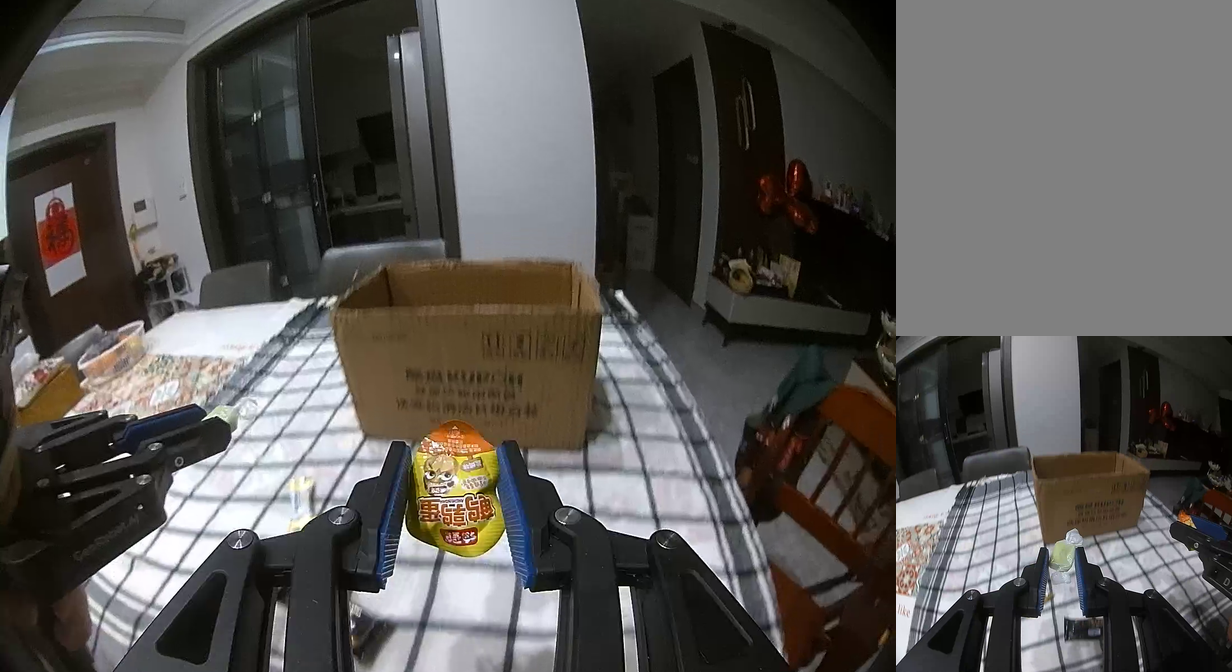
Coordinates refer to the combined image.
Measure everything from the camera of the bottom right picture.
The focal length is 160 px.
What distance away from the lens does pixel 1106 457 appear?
40.4 centimetres

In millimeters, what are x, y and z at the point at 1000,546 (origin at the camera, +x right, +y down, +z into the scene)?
(-145, 96, 332)

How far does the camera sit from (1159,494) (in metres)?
1.930

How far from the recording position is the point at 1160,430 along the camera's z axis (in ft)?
7.119

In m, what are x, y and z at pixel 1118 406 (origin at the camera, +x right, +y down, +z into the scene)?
(0.975, -1.768, 2.360)

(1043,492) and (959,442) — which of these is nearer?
(1043,492)

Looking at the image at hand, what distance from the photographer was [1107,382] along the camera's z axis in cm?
239.8

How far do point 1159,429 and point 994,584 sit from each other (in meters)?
2.989

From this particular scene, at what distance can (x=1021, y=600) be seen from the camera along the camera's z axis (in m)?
0.063

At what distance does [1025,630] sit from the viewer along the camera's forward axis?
180 mm

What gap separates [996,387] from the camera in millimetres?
1095

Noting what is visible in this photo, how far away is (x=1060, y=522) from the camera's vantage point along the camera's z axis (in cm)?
30.6

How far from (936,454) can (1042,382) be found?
4.190ft

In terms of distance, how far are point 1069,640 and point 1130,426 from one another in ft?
8.911

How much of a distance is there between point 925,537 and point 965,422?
11.692 feet

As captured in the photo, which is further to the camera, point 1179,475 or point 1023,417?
point 1179,475

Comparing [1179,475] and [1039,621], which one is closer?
[1039,621]
